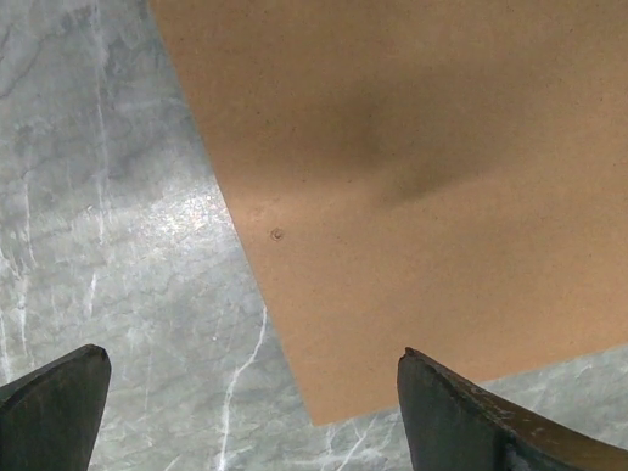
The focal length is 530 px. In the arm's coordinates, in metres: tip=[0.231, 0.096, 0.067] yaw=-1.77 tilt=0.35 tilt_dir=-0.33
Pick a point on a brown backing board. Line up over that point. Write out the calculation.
Brown backing board: at (499, 164)
Going straight down, the gripper lands at: (248, 261)
Error right in the picture ~ 0.089 m
Error up in the picture ~ 0.038 m
Picture right, in the arm's axes = (cos(yaw), sin(yaw)) = (cos(-1.77), sin(-1.77)) = (-0.198, -0.980)
Picture up, in the arm's axes = (-sin(yaw), cos(yaw)) = (0.980, -0.198)
Move = error right * picture right + error up * picture up = 0.089 * (-0.198, -0.980) + 0.038 * (0.980, -0.198) = (0.020, -0.095) m
New position = tip + move = (0.231, 0.096) + (0.020, -0.095) = (0.251, 0.001) m
Length of the move = sqrt(0.020**2 + (-0.095)**2) = 0.097 m
Lined up before the move (within 0.02 m)? 0.097 >= 0.02, so no
